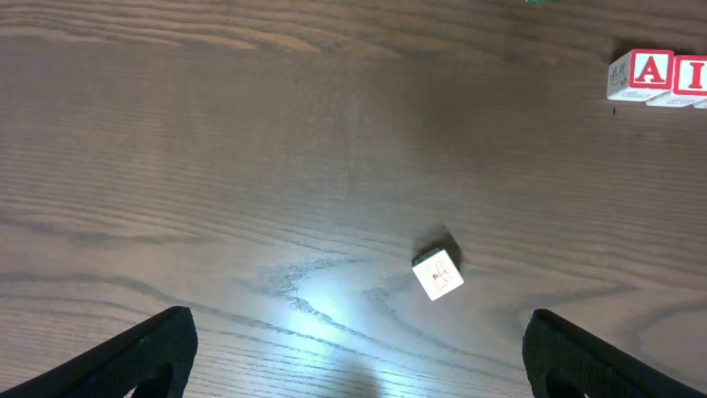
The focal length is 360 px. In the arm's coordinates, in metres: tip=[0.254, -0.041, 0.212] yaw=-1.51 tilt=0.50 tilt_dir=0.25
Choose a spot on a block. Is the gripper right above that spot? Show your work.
Block: pixel (639, 77)
Going straight down, the gripper lands at: (379, 245)
Error right in the picture ≈ 0.194 m
Error up in the picture ≈ 0.133 m
Picture right, in the arm's axes = (cos(yaw), sin(yaw)) = (cos(-1.51), sin(-1.51)) = (0.061, -0.998)
Picture up, in the arm's axes = (-sin(yaw), cos(yaw)) = (0.998, 0.061)
Move = error right * picture right + error up * picture up = 0.194 * (0.061, -0.998) + 0.133 * (0.998, 0.061) = (0.145, -0.185) m
New position = tip + move = (0.254, -0.041) + (0.145, -0.185) = (0.399, -0.226) m
Length of the move = sqrt(0.145^2 + (-0.185)^2) = 0.235 m
Lined up (within 0.02 m)? 0.235 >= 0.02, so no
